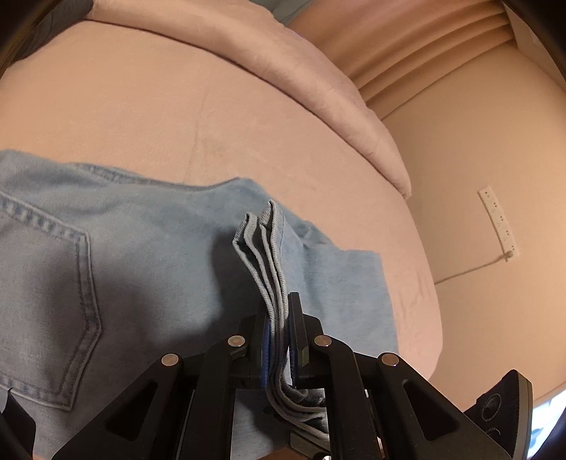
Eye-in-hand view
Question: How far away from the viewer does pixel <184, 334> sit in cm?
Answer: 10.3 cm

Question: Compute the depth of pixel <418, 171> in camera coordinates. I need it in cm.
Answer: 104.4 cm

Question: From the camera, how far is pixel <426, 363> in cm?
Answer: 37.1 cm

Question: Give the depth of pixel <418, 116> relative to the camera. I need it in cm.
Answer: 105.5 cm

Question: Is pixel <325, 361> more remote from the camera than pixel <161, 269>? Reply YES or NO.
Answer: NO

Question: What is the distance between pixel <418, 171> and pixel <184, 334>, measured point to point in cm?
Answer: 134.0 cm

